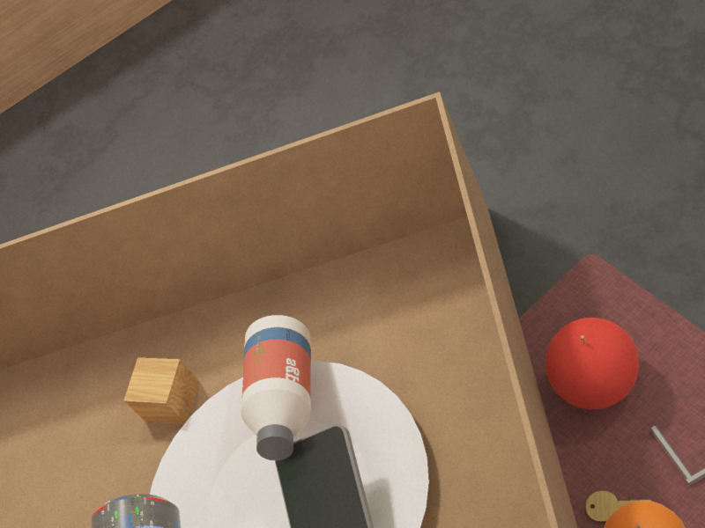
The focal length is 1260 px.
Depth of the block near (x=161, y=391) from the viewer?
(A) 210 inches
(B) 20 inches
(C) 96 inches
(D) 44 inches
D
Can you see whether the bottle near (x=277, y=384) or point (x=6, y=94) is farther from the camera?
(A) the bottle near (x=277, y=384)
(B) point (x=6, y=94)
B
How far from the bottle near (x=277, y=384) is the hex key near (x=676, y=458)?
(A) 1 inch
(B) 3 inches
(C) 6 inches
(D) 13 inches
D
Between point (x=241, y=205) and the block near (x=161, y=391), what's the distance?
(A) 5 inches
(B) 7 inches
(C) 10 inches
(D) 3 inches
B
